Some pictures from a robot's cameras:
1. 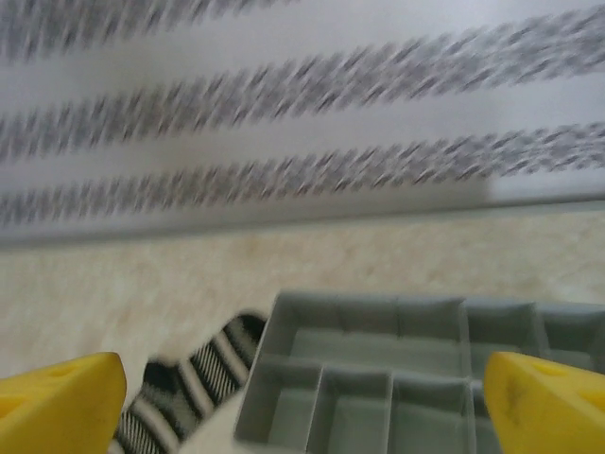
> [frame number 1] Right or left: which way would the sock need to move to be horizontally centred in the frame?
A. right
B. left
A. right
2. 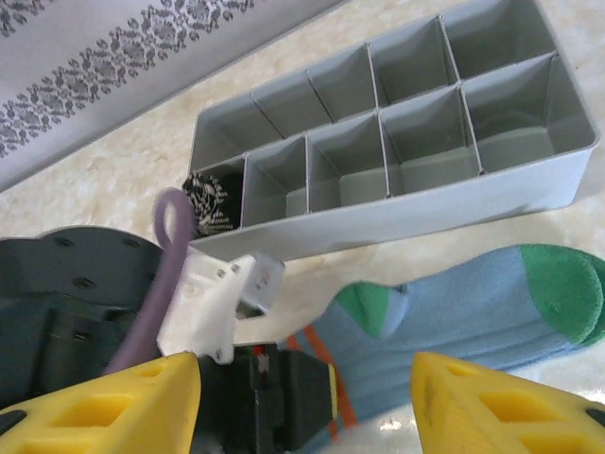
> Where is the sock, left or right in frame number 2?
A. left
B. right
B. right
